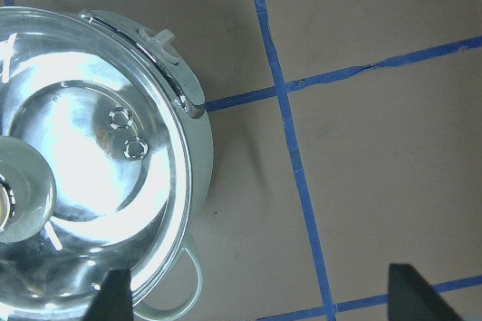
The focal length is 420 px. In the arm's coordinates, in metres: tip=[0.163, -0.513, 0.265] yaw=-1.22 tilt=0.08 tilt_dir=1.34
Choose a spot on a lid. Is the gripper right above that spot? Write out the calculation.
Lid: pixel (33, 75)
Going straight down, the gripper lands at: (255, 162)
Offset right in the picture ≈ -0.192 m
Offset up in the picture ≈ 0.088 m
Picture right, in the arm's axes = (cos(yaw), sin(yaw)) = (cos(-1.22), sin(-1.22)) = (0.344, -0.939)
Picture up, in the arm's axes = (-sin(yaw), cos(yaw)) = (0.939, 0.344)
Move = offset right · picture right + offset up · picture up = -0.192 · (0.344, -0.939) + 0.088 · (0.939, 0.344) = (0.017, 0.211) m
New position = tip + move = (0.163, -0.513) + (0.017, 0.211) = (0.180, -0.302) m
Distance to move = √(0.017² + 0.211²) = 0.212 m
Lined up (within 0.02 m)? 0.212 ≥ 0.02, so no
